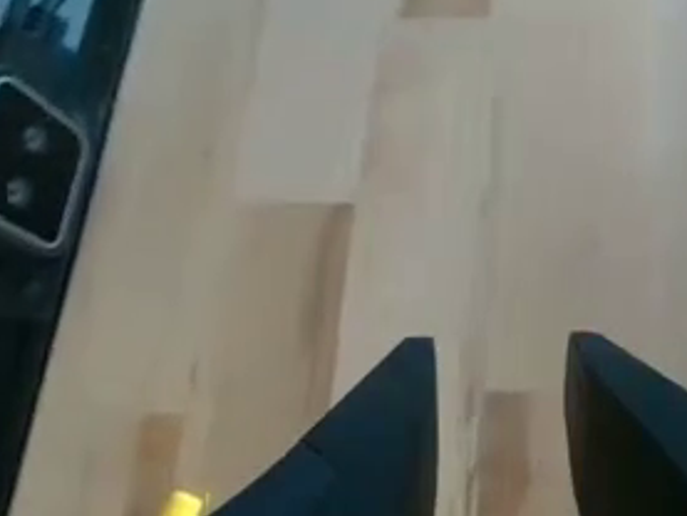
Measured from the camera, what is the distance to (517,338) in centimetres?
22.1

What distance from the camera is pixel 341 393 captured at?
230 mm

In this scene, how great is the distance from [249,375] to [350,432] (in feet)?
0.547

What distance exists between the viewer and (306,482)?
0.219 feet

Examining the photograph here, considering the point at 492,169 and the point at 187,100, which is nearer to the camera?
the point at 492,169

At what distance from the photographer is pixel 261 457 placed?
0.230 meters

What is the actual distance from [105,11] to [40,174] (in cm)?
8.7

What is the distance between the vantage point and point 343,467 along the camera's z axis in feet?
0.226

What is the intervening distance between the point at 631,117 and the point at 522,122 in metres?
0.033

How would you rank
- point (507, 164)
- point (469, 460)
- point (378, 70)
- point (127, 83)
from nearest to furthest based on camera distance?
1. point (469, 460)
2. point (507, 164)
3. point (378, 70)
4. point (127, 83)

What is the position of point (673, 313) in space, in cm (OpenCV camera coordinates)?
(9.0, 1.5, 21.1)

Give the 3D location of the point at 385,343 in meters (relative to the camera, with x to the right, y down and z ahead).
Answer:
(0.013, 0.024, 0.231)

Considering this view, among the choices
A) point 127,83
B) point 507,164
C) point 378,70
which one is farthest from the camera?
point 127,83

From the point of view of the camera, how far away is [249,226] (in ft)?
0.843

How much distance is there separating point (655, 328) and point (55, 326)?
0.183 meters

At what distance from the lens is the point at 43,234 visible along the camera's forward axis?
25.1 cm

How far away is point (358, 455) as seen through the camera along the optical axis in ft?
0.234

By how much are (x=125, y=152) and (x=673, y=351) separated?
0.188 meters

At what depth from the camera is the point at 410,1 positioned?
0.271 meters

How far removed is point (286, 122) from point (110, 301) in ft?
0.262

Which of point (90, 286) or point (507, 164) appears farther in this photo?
point (90, 286)

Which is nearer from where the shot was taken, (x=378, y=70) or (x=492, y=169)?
(x=492, y=169)

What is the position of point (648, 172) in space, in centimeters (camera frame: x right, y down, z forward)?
(9.0, -2.5, 22.7)
